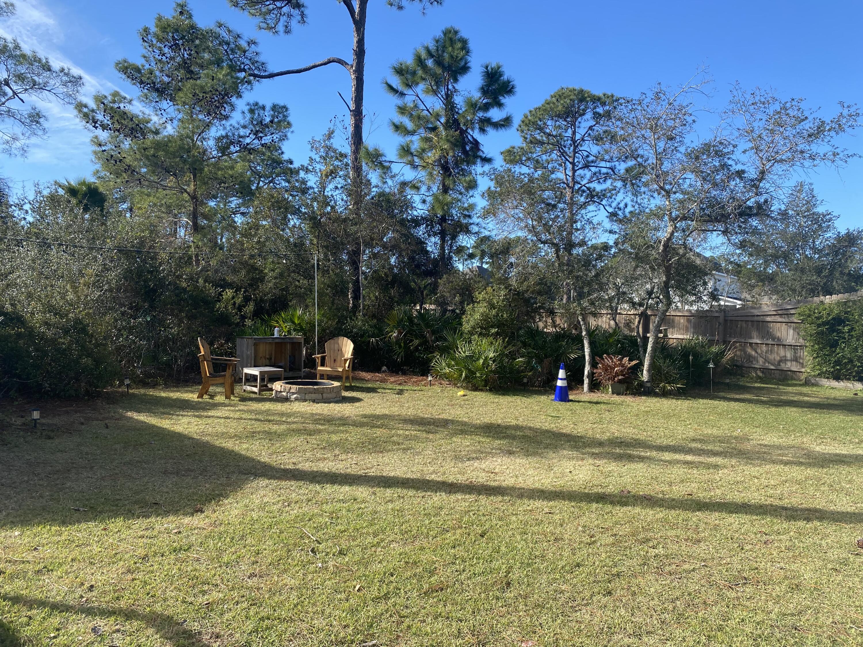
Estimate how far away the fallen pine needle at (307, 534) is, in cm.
400.0
